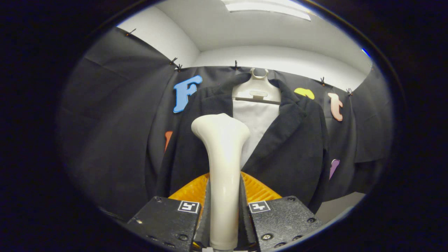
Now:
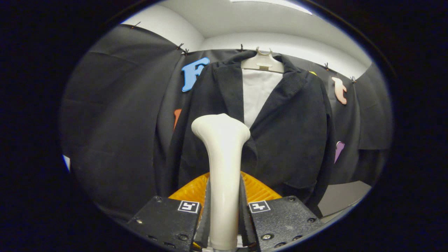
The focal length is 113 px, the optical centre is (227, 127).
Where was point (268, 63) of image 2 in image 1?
[263, 89]
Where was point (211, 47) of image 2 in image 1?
[205, 63]
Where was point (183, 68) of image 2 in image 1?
[175, 86]
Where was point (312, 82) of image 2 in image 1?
[312, 115]
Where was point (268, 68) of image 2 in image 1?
[263, 98]
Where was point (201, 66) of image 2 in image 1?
[193, 85]
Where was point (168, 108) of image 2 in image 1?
[159, 129]
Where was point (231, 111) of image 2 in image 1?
hidden
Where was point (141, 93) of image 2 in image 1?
[132, 112]
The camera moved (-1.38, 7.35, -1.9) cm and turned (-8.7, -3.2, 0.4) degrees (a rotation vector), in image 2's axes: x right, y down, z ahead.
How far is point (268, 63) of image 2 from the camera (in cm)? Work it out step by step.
Same point in image 1: (263, 89)
Lens distortion: too large to triangulate
Estimated depth ≈ 29.6 cm
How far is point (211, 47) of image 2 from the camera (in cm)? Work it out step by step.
Same point in image 1: (205, 63)
Lens distortion: too large to triangulate
Estimated depth ≈ 134.4 cm
